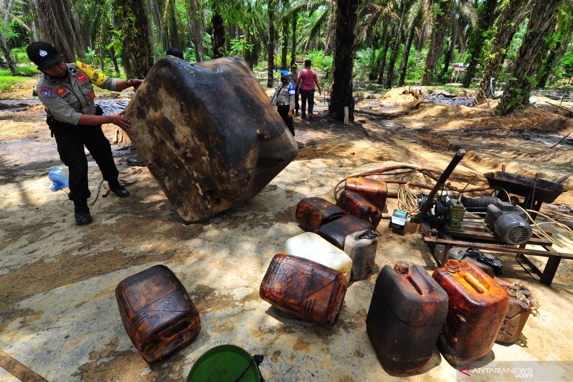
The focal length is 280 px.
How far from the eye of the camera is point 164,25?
22.6 m

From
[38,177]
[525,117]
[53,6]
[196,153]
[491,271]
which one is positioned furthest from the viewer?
[525,117]

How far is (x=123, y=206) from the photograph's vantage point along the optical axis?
3.98 m

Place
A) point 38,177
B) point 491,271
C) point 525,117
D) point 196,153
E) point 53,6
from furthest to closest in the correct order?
point 525,117
point 53,6
point 38,177
point 196,153
point 491,271

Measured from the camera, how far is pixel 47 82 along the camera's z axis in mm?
3129

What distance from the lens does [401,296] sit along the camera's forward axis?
1.73 meters

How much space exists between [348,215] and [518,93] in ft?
35.5

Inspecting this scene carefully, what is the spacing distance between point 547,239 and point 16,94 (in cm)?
2267

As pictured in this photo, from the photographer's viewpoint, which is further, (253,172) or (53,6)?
(53,6)

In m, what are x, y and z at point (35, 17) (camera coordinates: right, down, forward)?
(-7.56, -5.23, 8.45)

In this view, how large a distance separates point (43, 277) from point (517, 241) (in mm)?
4437

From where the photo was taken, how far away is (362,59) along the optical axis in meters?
33.9

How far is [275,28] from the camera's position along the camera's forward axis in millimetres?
29125

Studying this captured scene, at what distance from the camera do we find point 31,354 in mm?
1860

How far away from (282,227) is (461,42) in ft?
97.2

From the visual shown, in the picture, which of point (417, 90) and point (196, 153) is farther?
point (417, 90)

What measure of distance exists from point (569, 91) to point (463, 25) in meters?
9.58

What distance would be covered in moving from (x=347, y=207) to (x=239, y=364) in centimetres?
231

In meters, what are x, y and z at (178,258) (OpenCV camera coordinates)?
(-1.11, 0.69, 2.88)

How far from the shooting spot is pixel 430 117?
1234 centimetres

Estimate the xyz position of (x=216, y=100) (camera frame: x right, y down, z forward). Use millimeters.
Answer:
(-728, -941, 2918)

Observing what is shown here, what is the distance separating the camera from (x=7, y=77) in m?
20.5

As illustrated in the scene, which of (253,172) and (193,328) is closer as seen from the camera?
(193,328)
